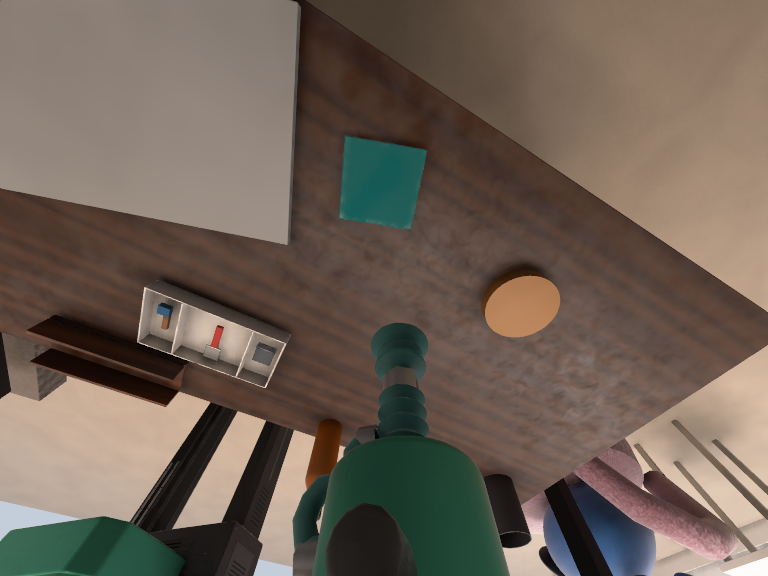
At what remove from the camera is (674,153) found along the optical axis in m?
1.059

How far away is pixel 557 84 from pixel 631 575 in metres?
1.677

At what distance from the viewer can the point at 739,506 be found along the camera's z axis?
87.90 inches

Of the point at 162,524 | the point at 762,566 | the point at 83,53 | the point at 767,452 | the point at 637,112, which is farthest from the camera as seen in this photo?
the point at 767,452

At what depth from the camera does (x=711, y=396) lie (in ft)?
5.449

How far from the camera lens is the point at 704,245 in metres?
1.226

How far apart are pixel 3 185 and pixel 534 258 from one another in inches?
31.00

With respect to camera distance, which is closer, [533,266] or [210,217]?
[210,217]

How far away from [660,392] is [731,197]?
3.772ft

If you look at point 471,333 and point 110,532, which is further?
point 110,532

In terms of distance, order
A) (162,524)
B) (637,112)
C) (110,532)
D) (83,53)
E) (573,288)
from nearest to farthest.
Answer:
(83,53) < (573,288) < (110,532) < (162,524) < (637,112)

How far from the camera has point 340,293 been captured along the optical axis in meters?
0.485

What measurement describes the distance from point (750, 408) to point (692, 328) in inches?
85.01

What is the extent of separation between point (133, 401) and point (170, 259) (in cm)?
197.7

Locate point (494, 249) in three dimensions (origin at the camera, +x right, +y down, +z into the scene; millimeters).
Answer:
(174, -61, 442)

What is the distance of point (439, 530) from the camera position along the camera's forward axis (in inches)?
1.94

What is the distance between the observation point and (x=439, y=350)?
541mm

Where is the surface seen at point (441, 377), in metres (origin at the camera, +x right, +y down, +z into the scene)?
(0.118, 0.184, 0.575)

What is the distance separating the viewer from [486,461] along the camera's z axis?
71.0cm

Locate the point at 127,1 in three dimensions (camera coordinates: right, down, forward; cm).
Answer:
(-27.7, -30.9, 30.2)

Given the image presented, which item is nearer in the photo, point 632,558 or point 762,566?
point 632,558

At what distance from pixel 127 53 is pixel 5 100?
0.180 m

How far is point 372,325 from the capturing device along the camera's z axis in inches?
20.33
